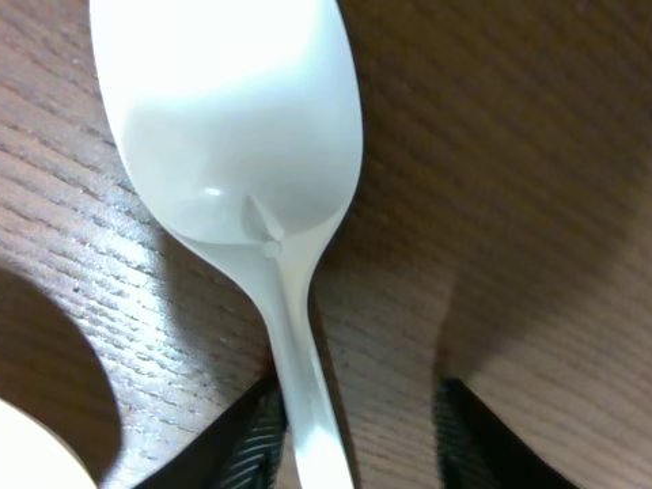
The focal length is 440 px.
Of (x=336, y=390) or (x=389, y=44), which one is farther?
(x=336, y=390)

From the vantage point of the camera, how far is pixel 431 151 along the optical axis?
0.076 meters

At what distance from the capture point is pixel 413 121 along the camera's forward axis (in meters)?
0.074

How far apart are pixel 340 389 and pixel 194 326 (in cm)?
3.4

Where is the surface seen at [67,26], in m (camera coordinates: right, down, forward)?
(-0.038, -0.032, 0.067)

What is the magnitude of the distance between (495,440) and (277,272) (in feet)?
0.143

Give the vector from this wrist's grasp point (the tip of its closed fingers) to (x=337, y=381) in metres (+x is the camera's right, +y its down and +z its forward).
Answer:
(-0.003, -0.004, 0.002)

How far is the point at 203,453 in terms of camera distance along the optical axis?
63 millimetres

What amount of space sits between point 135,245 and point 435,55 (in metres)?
0.061

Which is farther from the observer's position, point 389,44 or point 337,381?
point 337,381

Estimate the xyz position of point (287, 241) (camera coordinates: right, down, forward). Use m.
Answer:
(-0.006, -0.001, 0.076)

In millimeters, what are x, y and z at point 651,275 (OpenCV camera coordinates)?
(69, 7, 89)

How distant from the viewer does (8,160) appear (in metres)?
0.075

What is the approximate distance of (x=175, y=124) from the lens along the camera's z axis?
0.220ft

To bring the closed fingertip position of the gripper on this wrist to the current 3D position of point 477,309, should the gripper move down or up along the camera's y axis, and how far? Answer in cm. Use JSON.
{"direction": "up", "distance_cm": 2.0}

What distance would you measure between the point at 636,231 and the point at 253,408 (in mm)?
82

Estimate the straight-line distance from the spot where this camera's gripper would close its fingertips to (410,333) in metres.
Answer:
0.020

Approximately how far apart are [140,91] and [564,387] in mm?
106

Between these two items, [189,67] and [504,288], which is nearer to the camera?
[189,67]

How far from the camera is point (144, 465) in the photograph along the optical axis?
104 millimetres

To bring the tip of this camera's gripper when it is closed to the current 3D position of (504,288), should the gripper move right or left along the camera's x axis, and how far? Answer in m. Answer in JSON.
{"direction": "right", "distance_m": 0.031}

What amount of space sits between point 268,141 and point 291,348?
4.0 cm

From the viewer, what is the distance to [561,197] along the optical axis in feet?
0.264

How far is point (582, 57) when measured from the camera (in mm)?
70

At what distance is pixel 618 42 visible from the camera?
7.0cm
